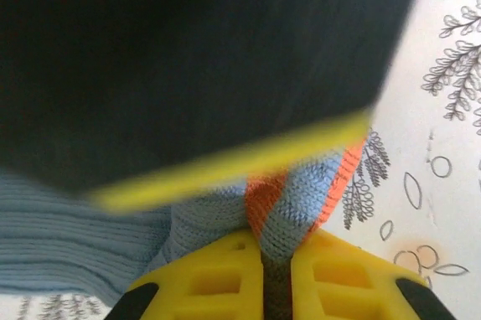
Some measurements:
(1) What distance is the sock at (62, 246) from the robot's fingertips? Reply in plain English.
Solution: Close to 3.6 inches.
